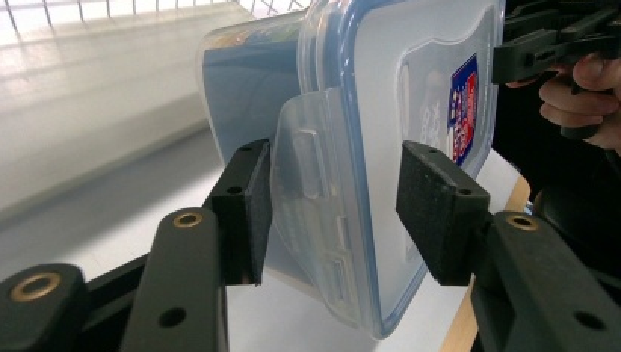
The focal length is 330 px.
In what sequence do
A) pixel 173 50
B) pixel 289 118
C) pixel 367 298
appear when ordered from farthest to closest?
pixel 173 50, pixel 367 298, pixel 289 118

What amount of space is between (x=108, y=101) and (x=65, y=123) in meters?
0.035

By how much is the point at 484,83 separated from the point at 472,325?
0.667ft

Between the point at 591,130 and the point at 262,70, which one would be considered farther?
the point at 591,130

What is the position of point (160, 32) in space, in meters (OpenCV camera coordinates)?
(-0.152, -0.147, 0.332)

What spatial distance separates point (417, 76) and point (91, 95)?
0.245m

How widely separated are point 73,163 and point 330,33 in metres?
0.210

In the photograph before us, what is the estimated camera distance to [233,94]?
129 millimetres

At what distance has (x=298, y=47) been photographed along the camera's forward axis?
0.096 meters

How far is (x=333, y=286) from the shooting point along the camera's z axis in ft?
0.441

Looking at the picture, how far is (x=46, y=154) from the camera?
0.704ft

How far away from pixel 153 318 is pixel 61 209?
211 mm

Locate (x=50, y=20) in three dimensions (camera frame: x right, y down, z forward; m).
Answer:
(-0.228, -0.137, 0.286)

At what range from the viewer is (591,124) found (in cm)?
25.2

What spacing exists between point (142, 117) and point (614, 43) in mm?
318

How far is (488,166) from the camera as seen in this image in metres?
0.454

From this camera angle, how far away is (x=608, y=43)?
184 mm

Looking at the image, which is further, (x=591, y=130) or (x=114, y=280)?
(x=591, y=130)

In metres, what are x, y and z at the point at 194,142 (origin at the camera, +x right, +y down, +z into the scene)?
(-0.100, -0.029, 0.281)

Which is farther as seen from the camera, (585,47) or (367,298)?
(585,47)

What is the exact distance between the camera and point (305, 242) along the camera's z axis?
0.132m

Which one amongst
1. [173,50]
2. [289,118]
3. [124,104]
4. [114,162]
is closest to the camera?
[289,118]

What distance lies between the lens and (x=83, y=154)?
0.224 m
